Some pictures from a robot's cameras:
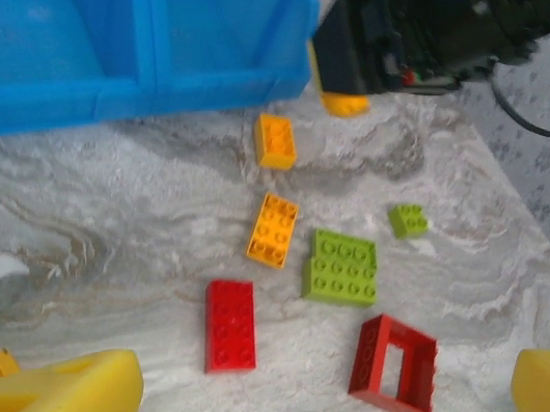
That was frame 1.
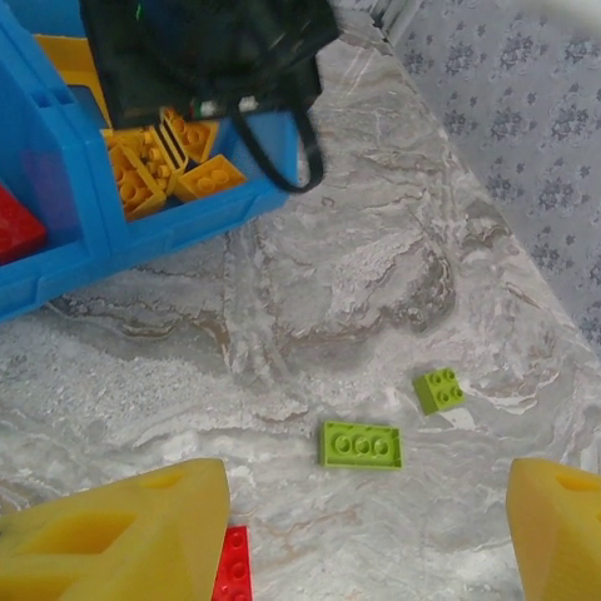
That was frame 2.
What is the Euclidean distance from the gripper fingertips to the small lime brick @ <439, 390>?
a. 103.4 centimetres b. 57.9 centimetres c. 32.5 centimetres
c.
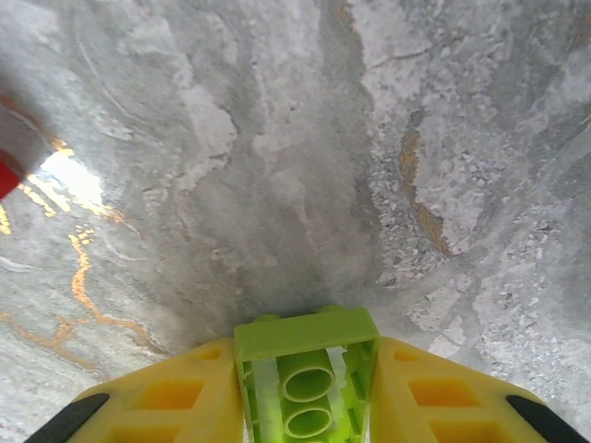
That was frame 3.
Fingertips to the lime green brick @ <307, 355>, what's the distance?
1.2 centimetres.
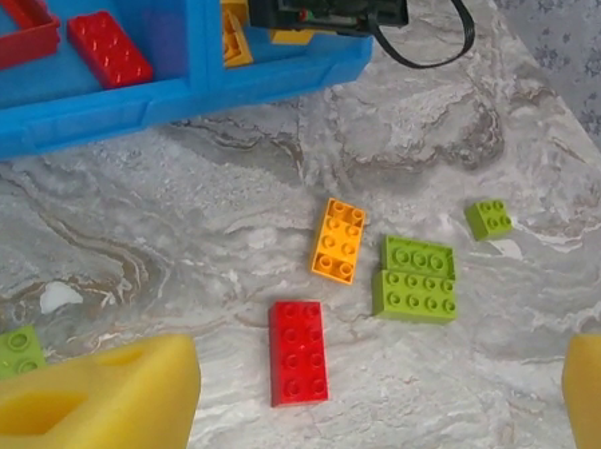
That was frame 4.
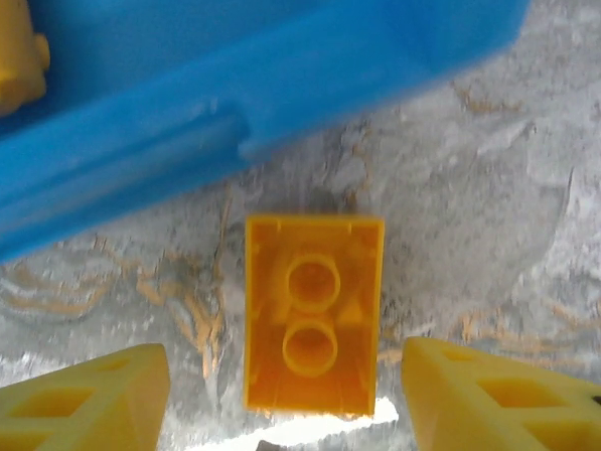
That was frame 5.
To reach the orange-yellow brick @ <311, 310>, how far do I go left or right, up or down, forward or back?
Right: 0.6 centimetres, up: 1.0 centimetres and forward: 0.5 centimetres.
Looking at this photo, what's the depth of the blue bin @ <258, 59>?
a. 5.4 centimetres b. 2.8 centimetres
a.
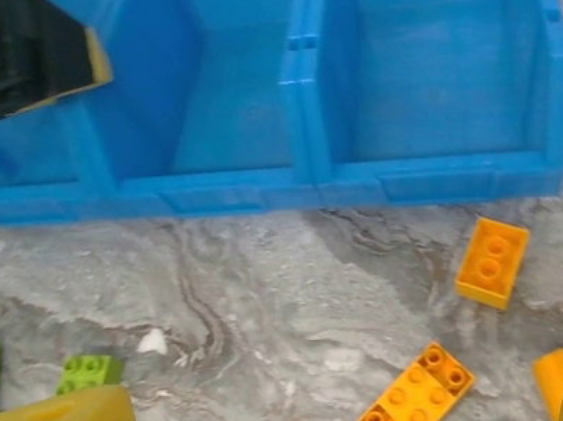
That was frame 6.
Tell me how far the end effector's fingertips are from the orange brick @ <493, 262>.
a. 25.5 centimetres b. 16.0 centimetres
a.
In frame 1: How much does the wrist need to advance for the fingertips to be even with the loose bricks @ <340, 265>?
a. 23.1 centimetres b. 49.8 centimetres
a.
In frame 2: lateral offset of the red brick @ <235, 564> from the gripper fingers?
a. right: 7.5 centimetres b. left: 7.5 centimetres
b.
